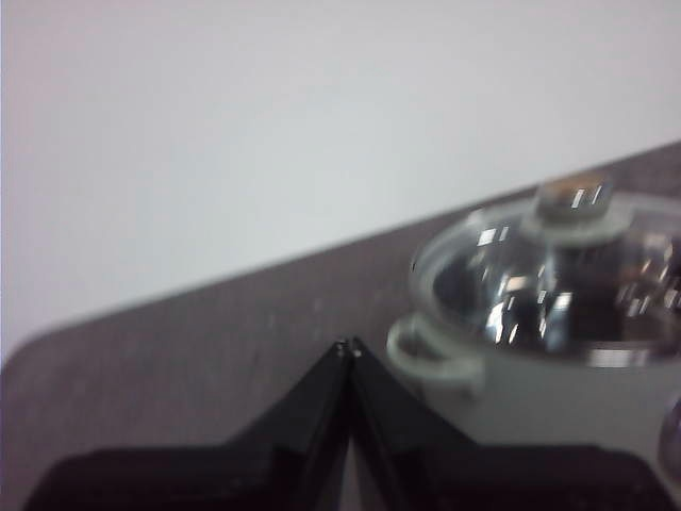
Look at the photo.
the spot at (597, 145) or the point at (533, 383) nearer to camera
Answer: The point at (533, 383)
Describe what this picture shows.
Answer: A blurry close view shows a pot with a see-through lid on the right, dark gripper fingers at the bottom, and a dark surface against a pale background.
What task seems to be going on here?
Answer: The gripper seems to be near a covered pot, perhaps to handle it or its lid.
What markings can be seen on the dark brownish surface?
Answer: Faint, pale spots
